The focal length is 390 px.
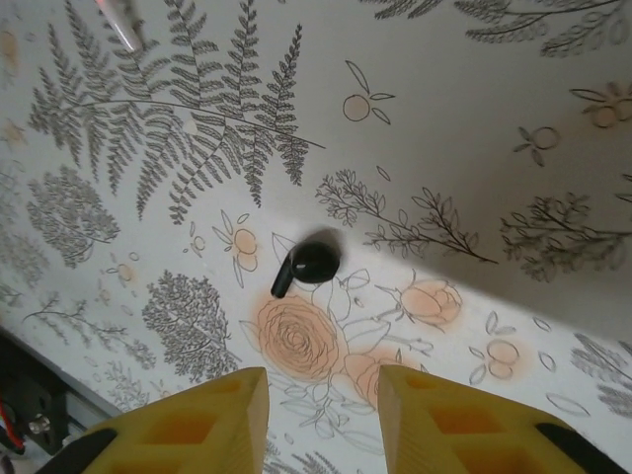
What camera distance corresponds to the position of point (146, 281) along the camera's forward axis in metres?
0.187

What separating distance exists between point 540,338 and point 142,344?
0.185 meters

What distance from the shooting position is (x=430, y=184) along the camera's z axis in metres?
0.114

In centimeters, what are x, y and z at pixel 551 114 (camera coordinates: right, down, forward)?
(5.8, -3.1, 9.5)

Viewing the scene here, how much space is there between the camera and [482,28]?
0.097 metres

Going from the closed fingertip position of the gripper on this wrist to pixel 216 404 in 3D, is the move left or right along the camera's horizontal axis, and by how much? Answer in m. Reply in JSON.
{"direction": "left", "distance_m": 0.020}

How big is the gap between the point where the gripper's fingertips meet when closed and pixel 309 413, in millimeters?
80

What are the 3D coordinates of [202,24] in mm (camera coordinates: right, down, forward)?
(-40, -73, 132)

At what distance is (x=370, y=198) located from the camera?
0.404 ft

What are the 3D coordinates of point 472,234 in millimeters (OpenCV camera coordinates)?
(45, -1, 112)

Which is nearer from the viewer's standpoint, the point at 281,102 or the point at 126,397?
the point at 281,102

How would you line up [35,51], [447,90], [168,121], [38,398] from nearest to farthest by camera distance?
[447,90], [168,121], [35,51], [38,398]

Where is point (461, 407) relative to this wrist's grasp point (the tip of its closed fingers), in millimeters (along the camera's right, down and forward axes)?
(25, -4, -22)

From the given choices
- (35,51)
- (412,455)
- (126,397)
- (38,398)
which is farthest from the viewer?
(38,398)

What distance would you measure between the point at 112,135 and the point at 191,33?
0.206 ft

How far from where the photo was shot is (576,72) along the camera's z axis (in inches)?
3.57

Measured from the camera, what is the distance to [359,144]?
0.120m

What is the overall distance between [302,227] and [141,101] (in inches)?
3.37

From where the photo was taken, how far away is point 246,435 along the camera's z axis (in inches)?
2.69

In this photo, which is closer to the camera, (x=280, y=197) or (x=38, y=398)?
(x=280, y=197)

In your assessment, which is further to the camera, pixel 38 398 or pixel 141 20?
pixel 38 398

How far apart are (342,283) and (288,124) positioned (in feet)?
0.189

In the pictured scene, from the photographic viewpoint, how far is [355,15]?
0.359ft

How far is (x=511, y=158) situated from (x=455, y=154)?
14 millimetres

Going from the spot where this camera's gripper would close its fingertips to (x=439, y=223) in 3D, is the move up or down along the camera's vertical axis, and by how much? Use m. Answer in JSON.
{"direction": "up", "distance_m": 0.039}

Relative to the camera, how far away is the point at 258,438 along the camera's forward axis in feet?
0.261
